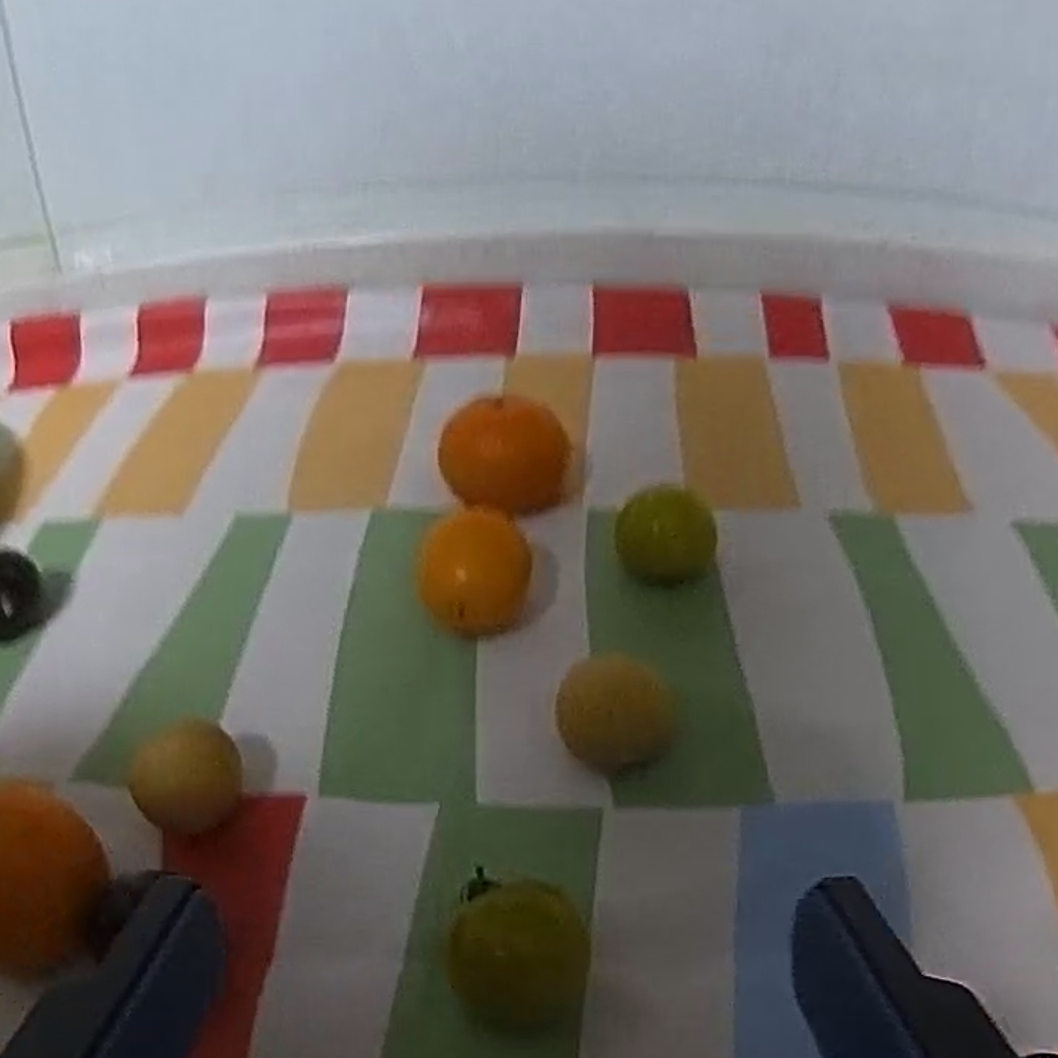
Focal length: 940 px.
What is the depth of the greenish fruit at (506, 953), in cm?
18.2
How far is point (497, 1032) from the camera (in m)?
0.174
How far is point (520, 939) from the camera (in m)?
0.167
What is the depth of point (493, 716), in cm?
23.7
